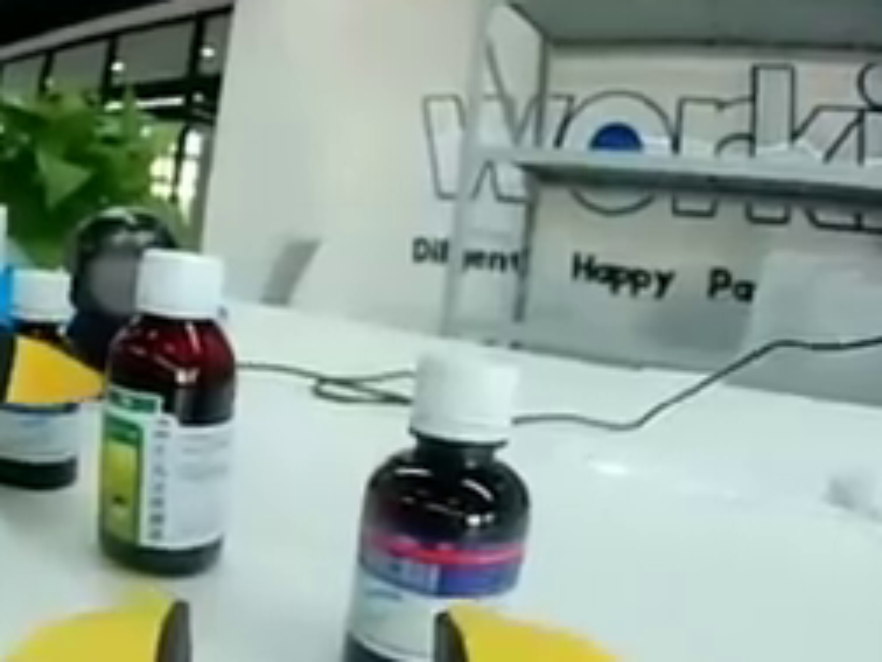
1. Using column numbers that increase to the right, is the column of the labelled bottle at pixel 33,443 the bigger number compared with the small bottle at pixel 173,366?
No.
2. Suppose the picture is mirrored left-to-right. Is the labelled bottle at pixel 33,443 then to the right or left of the small bottle at pixel 173,366?
Right.
